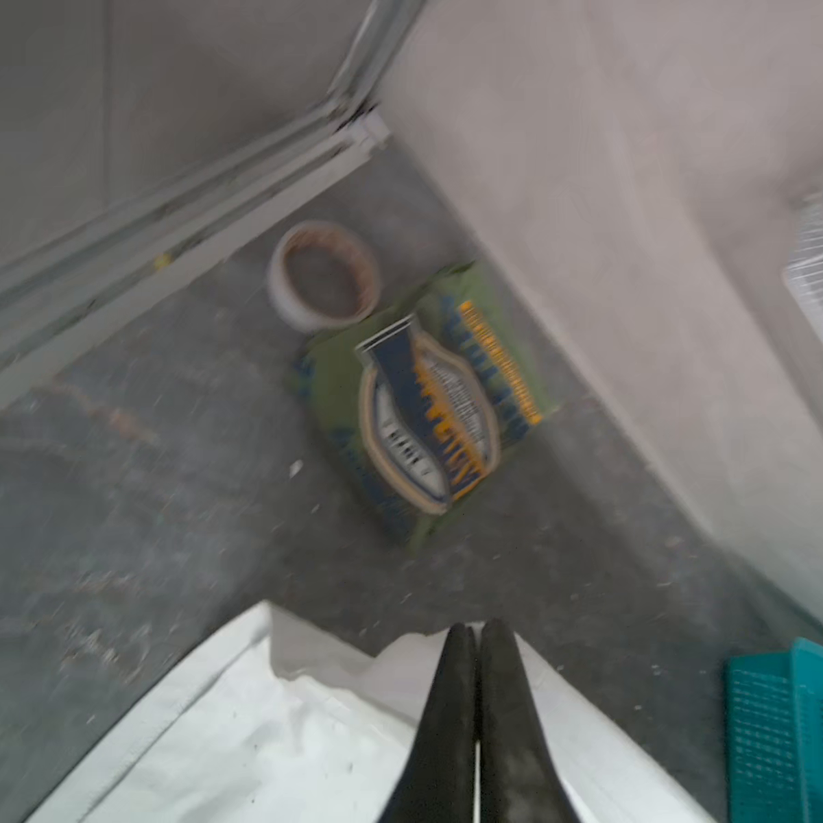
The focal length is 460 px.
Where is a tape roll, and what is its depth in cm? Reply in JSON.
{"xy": [324, 235], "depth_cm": 41.6}
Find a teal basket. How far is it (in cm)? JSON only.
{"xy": [794, 784], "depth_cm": 54.2}
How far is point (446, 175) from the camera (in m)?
0.542
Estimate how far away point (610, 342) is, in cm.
58.9
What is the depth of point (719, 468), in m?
0.637
